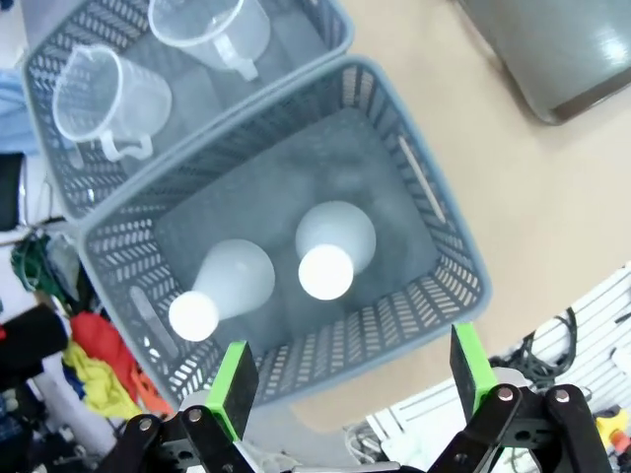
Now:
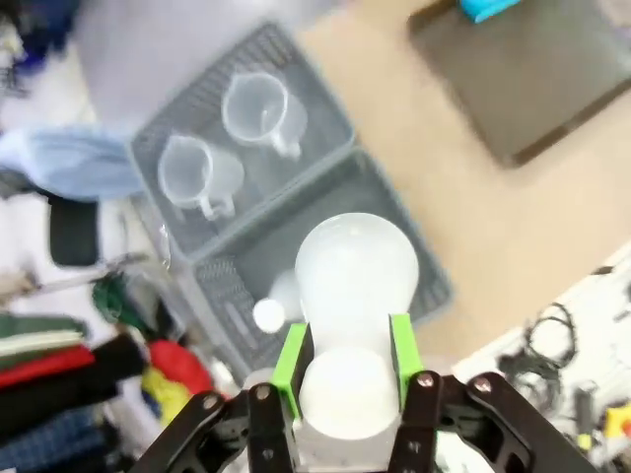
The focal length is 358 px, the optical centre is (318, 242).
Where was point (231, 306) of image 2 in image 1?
[140, 295]
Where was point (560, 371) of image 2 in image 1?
[553, 376]
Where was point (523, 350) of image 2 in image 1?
[519, 352]
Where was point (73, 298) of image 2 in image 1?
out of view
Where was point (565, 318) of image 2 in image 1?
[567, 318]
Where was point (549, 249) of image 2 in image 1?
[579, 236]
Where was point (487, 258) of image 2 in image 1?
[506, 241]
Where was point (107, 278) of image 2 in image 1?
[26, 240]
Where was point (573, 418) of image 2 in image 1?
hidden
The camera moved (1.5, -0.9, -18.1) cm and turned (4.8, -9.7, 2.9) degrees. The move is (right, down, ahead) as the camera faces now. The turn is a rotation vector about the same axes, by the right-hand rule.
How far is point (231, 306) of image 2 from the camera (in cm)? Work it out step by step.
In image 1: (140, 295)
Lens distortion: too large to triangulate
Estimated depth ≈ 53.8 cm
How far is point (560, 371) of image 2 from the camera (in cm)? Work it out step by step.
In image 1: (553, 376)
Lens distortion: too large to triangulate
Estimated depth ≈ 60.1 cm
